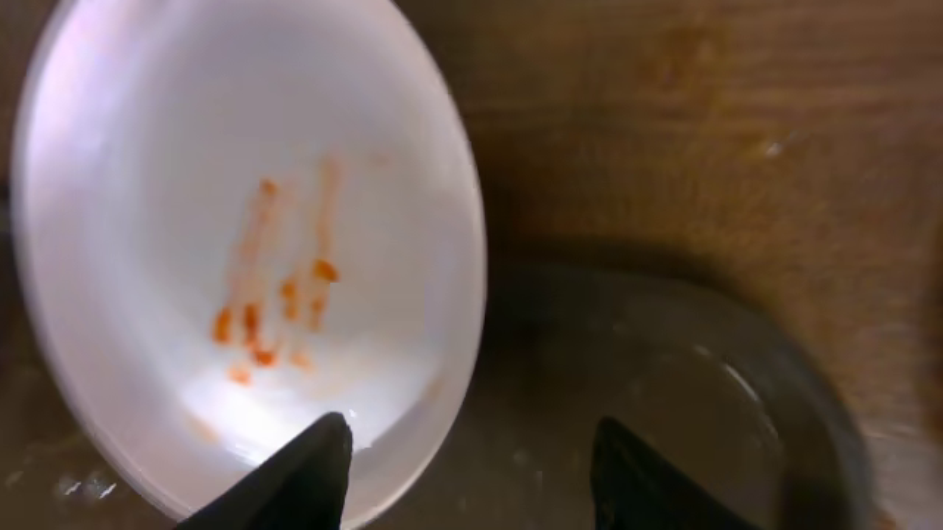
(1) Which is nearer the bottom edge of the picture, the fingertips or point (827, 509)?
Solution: Point (827, 509) is closer to the bottom edge than the fingertips.
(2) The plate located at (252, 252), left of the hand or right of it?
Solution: My answer: left.
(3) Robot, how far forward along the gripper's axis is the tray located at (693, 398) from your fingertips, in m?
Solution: That'd be 0.030m.
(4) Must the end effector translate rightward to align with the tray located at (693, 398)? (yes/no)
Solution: Yes
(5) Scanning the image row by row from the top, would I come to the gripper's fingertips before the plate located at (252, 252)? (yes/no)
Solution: No.
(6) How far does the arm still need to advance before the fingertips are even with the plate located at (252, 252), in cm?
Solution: Roughly 7.4cm.
